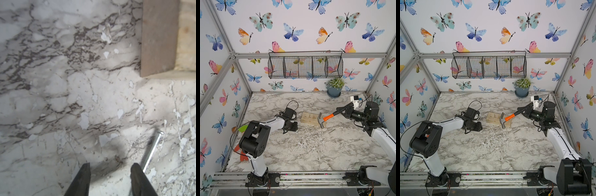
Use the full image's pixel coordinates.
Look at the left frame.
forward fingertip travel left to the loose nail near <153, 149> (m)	0.017
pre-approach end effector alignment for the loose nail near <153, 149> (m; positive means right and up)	[+0.043, +0.001]
